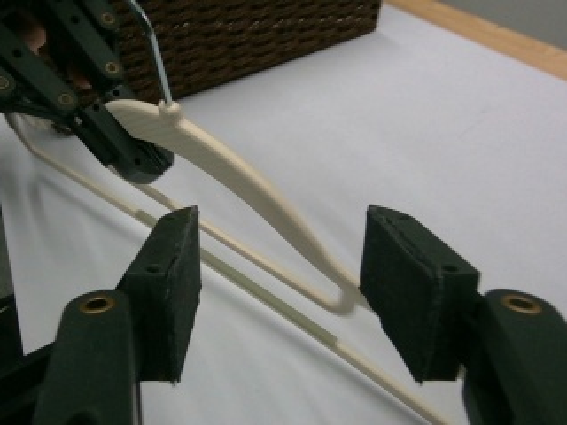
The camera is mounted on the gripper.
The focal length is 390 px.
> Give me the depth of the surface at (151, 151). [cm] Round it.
It's about 17 cm away.
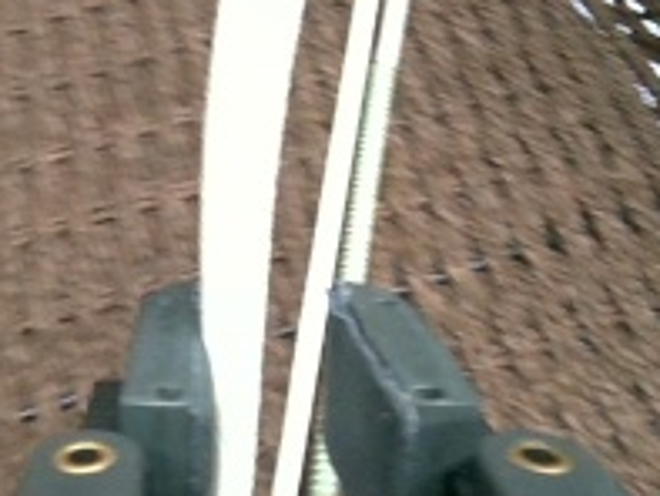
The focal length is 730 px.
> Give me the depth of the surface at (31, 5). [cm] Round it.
It's about 24 cm away.
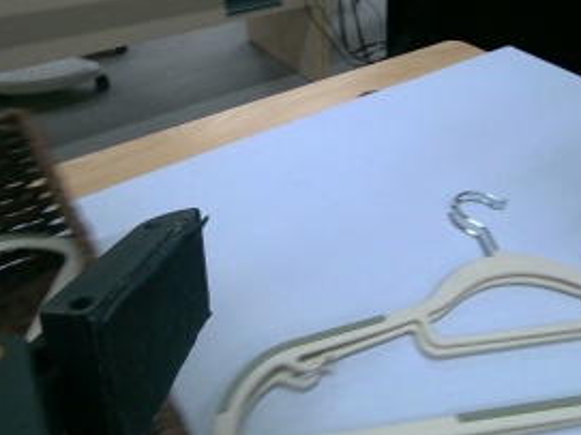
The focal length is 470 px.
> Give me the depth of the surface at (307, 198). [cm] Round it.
It's about 42 cm away.
